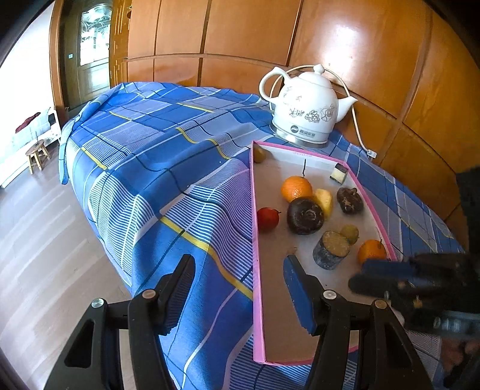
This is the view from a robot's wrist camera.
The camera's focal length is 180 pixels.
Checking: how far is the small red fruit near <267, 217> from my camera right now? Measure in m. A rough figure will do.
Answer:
0.19 m
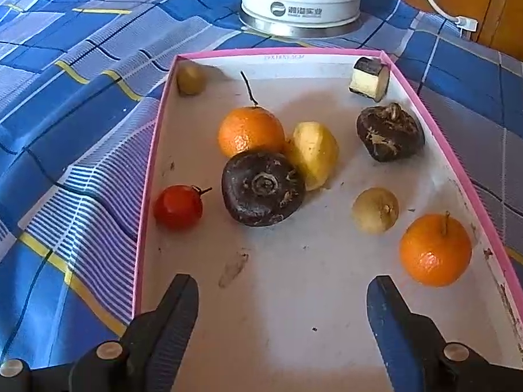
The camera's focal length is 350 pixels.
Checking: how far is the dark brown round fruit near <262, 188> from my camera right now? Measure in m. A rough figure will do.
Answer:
0.19 m
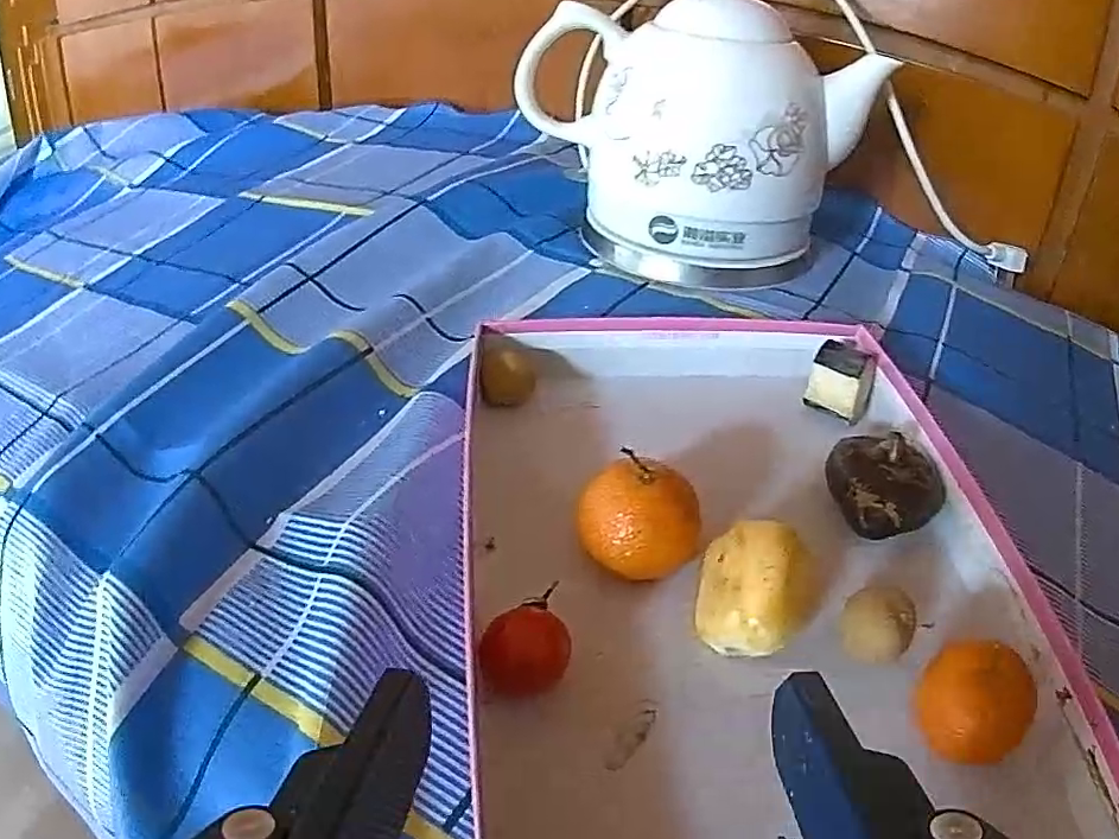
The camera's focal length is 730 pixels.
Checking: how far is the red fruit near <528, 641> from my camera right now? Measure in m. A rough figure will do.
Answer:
0.20 m
